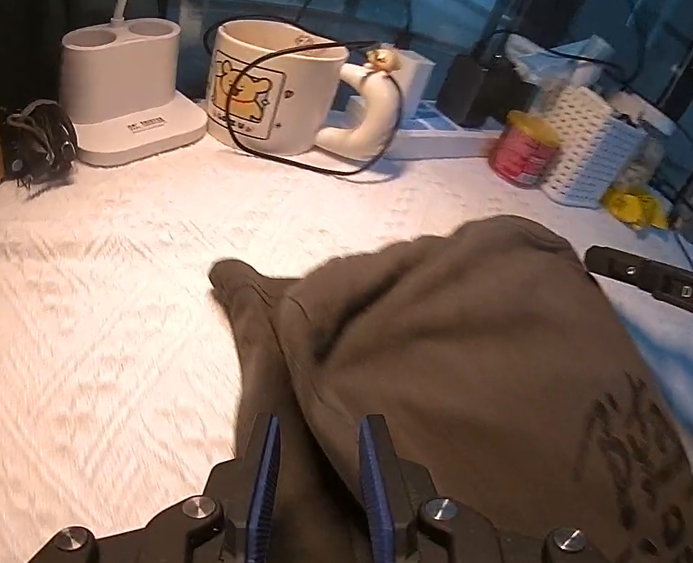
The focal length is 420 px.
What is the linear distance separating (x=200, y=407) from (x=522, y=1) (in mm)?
537

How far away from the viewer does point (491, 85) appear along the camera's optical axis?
351 millimetres

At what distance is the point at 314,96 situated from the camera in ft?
0.89

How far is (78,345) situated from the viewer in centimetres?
15.0

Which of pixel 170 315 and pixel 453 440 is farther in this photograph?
pixel 170 315

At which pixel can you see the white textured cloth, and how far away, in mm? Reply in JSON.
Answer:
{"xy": [81, 306], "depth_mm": 163}

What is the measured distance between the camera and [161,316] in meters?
0.17

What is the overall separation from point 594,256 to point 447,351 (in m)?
0.15

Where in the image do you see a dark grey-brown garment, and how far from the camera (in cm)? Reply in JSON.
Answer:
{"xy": [473, 362], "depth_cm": 17.3}

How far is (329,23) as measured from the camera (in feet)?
1.07

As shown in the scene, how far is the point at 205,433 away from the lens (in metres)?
0.15

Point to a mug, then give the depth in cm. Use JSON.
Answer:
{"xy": [281, 93], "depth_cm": 25.7}

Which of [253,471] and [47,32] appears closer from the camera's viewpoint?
[253,471]

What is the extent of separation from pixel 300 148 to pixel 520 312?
190mm

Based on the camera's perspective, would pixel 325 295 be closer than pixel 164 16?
Yes

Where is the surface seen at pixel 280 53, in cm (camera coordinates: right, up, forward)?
(-3.6, 13.3, 21.8)

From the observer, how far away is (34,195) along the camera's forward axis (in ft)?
0.64

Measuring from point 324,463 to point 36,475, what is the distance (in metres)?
0.11

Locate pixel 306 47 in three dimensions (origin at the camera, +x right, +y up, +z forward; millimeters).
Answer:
(-21, 137, 220)

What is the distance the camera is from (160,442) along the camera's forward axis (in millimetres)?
138
